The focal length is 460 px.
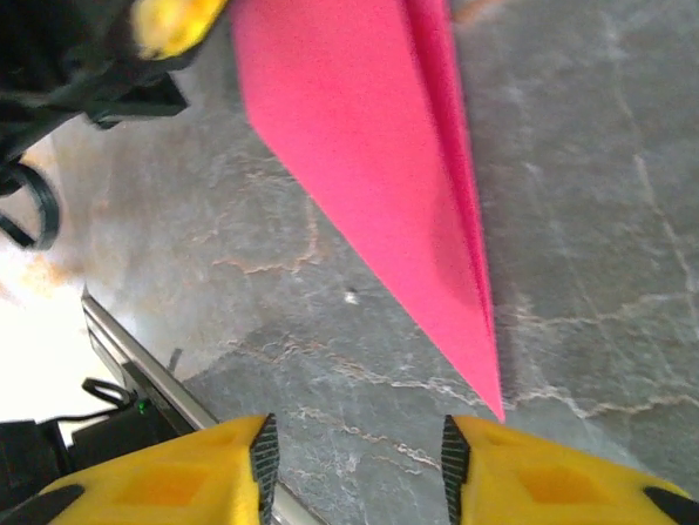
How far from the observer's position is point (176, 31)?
5.39 inches

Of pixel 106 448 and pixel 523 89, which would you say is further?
pixel 106 448

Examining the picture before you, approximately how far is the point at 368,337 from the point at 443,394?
31mm

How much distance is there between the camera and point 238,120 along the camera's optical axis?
6.98 inches

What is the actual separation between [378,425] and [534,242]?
88 mm

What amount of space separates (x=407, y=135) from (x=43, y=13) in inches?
3.94

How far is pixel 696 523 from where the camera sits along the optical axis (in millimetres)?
56

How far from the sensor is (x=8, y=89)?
119mm

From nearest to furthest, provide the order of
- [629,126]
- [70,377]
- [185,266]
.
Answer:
[629,126] → [185,266] → [70,377]

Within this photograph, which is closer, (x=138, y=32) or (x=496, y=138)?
(x=496, y=138)

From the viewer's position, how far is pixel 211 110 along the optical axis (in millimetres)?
193

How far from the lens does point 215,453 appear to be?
0.074 m

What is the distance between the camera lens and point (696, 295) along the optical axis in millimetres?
74

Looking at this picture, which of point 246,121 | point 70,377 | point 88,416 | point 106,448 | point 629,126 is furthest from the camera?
point 70,377

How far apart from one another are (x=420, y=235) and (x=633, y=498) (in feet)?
0.235

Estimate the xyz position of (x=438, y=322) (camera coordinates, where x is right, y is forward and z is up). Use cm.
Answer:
(2.3, 11.9, -1.6)

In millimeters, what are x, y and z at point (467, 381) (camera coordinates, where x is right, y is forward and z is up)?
(31, 118, -31)

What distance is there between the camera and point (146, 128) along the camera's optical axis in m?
0.262

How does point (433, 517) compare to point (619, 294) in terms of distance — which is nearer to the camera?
point (619, 294)

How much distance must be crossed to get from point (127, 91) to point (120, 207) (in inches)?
9.22

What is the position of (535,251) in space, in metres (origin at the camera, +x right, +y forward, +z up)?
(0.039, 0.095, 0.002)

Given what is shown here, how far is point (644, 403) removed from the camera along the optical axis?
0.084m

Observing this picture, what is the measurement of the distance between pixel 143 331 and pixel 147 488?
34.2 centimetres
